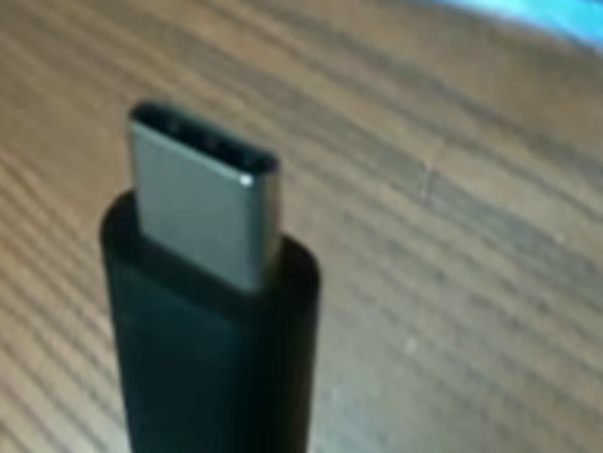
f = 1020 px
If I'm looking through this camera, how far away is pixel column 326, row 426? A rough figure will do. Spell it out. Eleven inches
For the log: distance between pixel column 235, row 338 and pixel column 407, row 320? A rough figure will do. Spell it out. Eight inches
Estimate the camera's range to pixel column 42, row 442. A rough figure will do. Spell it out. Twelve inches
